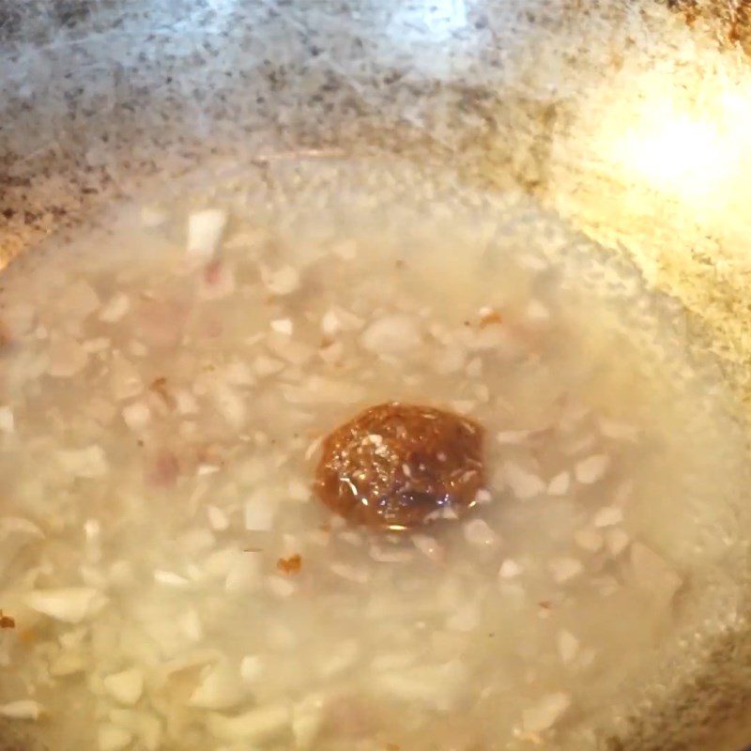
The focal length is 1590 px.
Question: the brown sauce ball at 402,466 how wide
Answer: 36 millimeters

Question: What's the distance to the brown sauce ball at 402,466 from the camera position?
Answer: 338 millimeters

